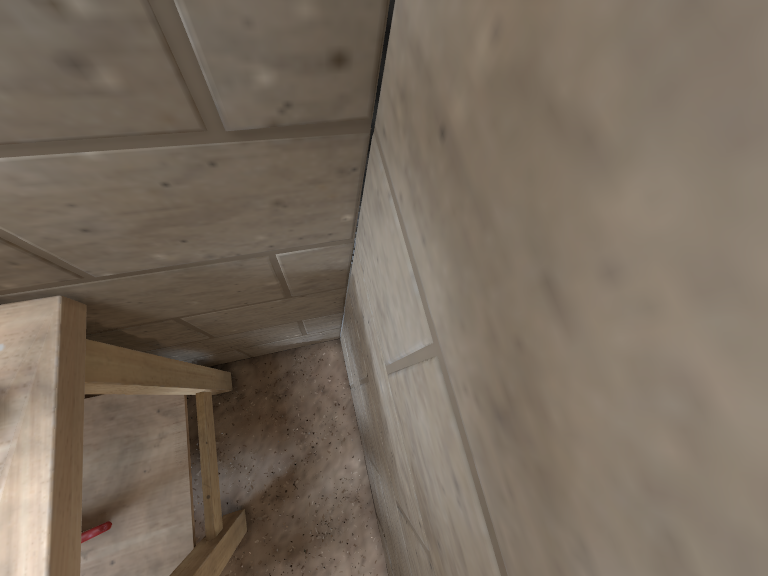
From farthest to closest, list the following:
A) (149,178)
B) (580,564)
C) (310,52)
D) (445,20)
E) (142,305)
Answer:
(142,305) > (149,178) > (310,52) > (445,20) > (580,564)

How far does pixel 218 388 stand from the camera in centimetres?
105.9

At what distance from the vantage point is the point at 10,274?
36.1 cm

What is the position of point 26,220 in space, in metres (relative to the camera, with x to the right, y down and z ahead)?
(-0.328, -0.062, 0.291)

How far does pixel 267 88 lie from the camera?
0.744 feet

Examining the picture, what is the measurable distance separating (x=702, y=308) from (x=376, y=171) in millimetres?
267

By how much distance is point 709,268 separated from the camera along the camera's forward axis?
65 mm

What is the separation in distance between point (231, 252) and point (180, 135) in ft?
0.679

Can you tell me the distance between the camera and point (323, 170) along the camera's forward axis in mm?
324

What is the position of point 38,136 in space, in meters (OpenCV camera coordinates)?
(-0.240, -0.105, 0.220)

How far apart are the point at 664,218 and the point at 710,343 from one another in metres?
0.028

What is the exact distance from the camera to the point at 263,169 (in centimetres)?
30.2

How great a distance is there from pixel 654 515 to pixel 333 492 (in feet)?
4.248

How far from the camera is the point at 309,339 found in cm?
118.6

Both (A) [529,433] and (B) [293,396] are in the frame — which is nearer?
(A) [529,433]

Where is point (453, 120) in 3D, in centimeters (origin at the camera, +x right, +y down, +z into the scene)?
(3.3, -7.9, 15.0)

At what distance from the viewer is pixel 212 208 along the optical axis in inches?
13.30

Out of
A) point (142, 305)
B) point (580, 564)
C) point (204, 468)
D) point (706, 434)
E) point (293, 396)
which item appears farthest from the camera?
point (293, 396)

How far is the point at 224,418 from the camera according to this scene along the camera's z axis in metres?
1.178

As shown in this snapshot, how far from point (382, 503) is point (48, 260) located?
33.82 inches

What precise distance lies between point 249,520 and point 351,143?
1303 millimetres

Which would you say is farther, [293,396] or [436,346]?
[293,396]

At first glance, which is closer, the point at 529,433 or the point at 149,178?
the point at 529,433
